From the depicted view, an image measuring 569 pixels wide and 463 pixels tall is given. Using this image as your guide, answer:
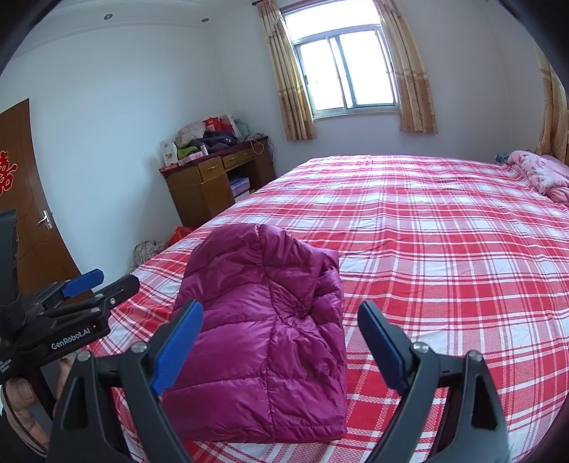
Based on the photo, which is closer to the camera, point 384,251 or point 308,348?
point 308,348

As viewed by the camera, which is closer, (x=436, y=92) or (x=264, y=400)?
(x=264, y=400)

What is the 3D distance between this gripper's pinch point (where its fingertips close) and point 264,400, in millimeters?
91

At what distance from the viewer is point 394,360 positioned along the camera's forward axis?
71 mm

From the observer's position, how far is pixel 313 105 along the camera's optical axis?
209.4cm

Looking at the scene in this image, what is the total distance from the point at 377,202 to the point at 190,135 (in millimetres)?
1989

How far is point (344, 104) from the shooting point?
1.932 m

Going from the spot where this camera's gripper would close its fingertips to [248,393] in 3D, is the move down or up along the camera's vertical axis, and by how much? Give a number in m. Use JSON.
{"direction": "down", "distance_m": 0.086}

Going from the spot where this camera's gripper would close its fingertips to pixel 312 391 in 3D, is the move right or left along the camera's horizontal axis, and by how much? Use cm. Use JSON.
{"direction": "right", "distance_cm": 2.6}

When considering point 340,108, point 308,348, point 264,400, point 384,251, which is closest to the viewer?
point 264,400

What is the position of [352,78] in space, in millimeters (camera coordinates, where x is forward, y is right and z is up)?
(1728, 782, 1662)

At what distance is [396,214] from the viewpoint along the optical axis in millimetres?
488

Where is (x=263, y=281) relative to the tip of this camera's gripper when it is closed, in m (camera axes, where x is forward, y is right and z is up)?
(0.128, -0.019, -0.017)

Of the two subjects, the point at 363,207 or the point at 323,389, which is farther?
the point at 363,207

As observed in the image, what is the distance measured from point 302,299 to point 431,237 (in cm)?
32.8

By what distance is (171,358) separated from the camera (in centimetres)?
7.6

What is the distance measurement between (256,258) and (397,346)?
8.57 inches

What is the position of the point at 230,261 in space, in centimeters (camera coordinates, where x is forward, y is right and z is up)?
(27.6, -6.2, -3.2)

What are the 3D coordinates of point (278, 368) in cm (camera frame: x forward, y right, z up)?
(16.1, 0.0, -11.2)

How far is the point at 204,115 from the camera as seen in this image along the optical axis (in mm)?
2162

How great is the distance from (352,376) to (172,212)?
2.233m

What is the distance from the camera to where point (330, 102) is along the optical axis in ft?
6.589

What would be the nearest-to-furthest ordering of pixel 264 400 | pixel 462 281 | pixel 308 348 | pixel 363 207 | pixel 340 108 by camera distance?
pixel 264 400 < pixel 308 348 < pixel 462 281 < pixel 363 207 < pixel 340 108

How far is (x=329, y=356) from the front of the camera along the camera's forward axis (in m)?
0.162

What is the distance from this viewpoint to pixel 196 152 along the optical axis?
1805mm

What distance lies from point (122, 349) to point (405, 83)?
95.44 inches

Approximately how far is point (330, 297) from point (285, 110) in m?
2.410
